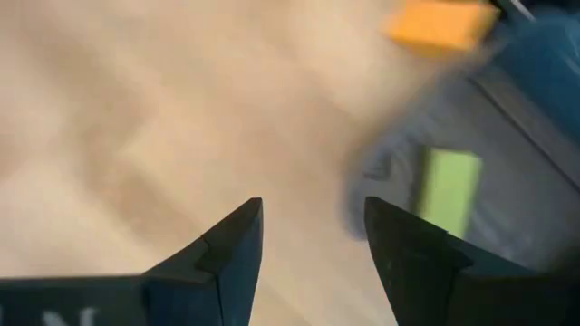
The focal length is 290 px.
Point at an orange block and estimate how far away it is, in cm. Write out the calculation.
Position in the image: (439, 25)
Opposite edges: (387, 28), (491, 28)
Size in pixels = 491 - 387 = 104 px
Physical size ≈ 7.1 cm
Depth = focal length * physical size / size in pixels = 290 * 7.1 / 104 = 19.8 cm
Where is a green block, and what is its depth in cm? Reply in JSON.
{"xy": [450, 192], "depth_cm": 21.0}
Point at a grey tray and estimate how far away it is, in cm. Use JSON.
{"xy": [520, 144], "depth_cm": 21.0}
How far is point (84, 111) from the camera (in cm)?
22.8
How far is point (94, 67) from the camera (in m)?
0.223
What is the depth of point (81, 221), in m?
0.241
